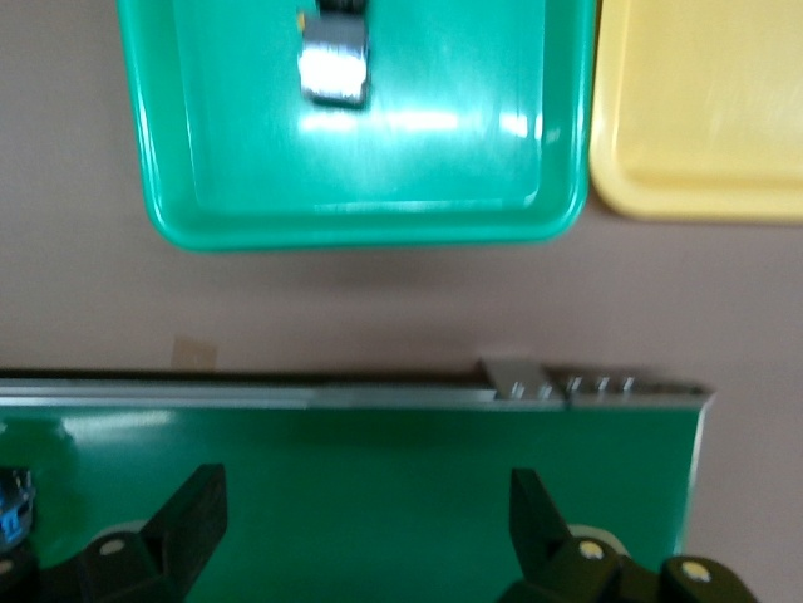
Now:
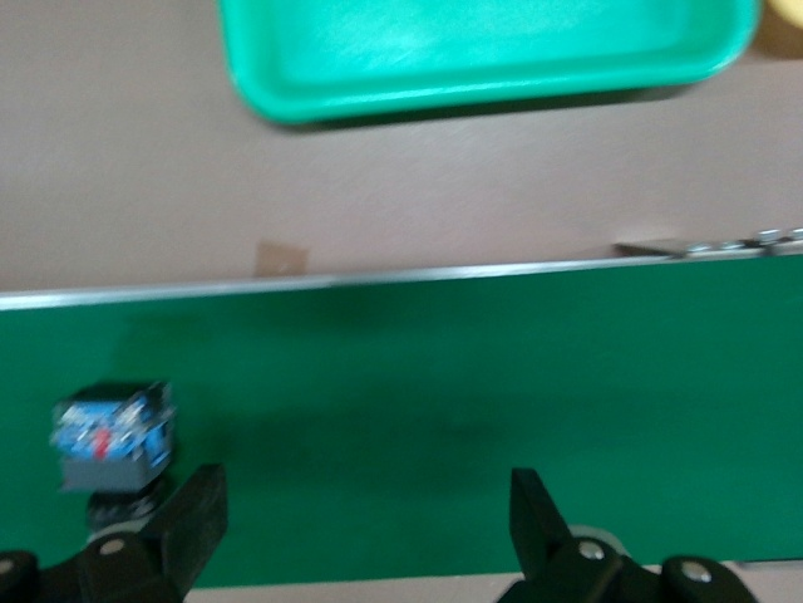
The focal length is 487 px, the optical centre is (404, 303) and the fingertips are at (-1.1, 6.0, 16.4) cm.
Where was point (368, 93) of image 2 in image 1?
[266, 235]
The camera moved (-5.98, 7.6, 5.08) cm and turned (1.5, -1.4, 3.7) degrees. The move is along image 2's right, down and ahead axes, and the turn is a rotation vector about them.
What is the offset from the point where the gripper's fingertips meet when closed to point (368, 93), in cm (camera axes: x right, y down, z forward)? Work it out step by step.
Match in image 1: (266, 235)
Lens distortion: small
With the camera's turn undone = (266, 235) rotated by (-1.5, 1.4, -3.7) degrees = (276, 257)
Parallax in y = 257 - 93 = 164 px
Pixels from centre = 257 - 303 = -46 px
Depth = (focal length * move down - pixels from centre * move ahead) / parallax = (487 * 7.6 - (-46) * 5.08) / 164 = (3701.2 - (-233.68)) / 164 = 3934.88 / 164 = 24.0 cm
Right of the camera = (x - centre x) * depth / focal length = (368 - 404) * 24.0 / 487 = -1.8 cm
Down from the camera = (y - centre y) * depth / focal length = (93 - 303) * 24.0 / 487 = -10.3 cm
From the fingertips = (right, down, depth) - fingertips = (-1.8, -10.3, 24.0) - (-1.1, 6.0, 16.4) = (-0.7, -16.3, 7.6) cm
Would the fingertips close on that exact spot? no
